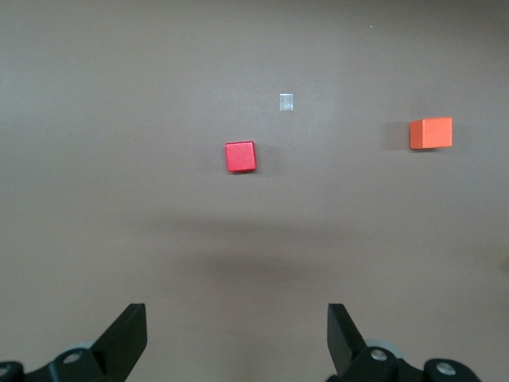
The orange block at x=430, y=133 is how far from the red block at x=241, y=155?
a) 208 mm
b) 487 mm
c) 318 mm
c) 318 mm
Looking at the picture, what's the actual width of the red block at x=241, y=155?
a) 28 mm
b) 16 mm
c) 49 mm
c) 49 mm
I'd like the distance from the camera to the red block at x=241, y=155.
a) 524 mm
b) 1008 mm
a) 524 mm
